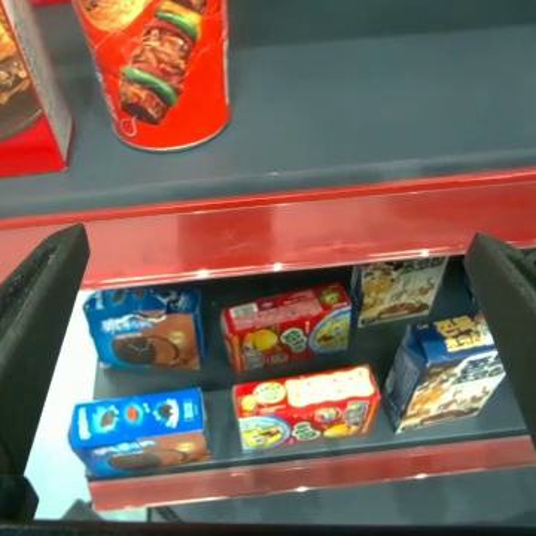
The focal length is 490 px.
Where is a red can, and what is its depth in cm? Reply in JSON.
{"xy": [157, 39], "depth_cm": 21.8}
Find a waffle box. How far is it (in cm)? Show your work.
Pixel: (137, 434)
Endpoints: (71, 443), (202, 426)
Span in pixels = sqrt((202 - 71)**2 + (443 - 426)**2) = 132 px
Real span ~ 13.5 cm
Depth = focal length * real span / span in pixels = 490 * 13.5 / 132 = 50.1 cm
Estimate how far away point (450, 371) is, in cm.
48.8
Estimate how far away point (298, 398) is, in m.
0.532
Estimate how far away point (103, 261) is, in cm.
24.6
